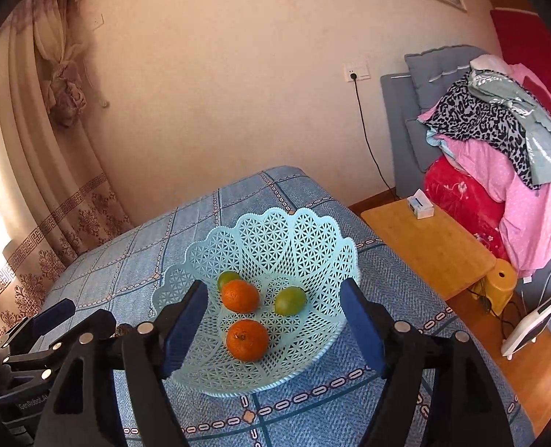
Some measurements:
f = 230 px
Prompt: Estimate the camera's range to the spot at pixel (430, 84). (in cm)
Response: 89.7 centimeters

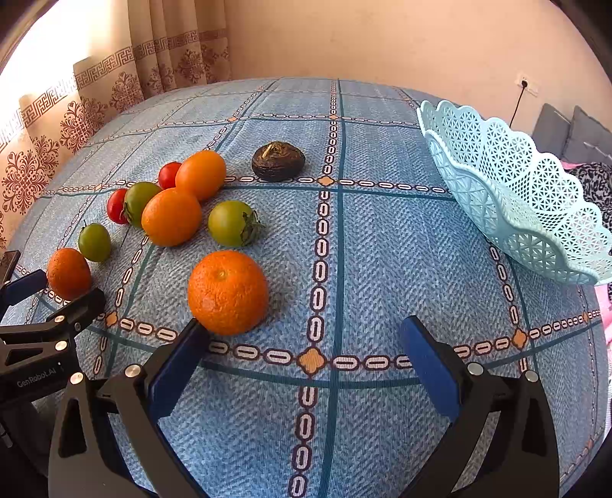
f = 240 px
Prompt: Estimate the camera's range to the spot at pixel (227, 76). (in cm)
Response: 85.1 centimeters

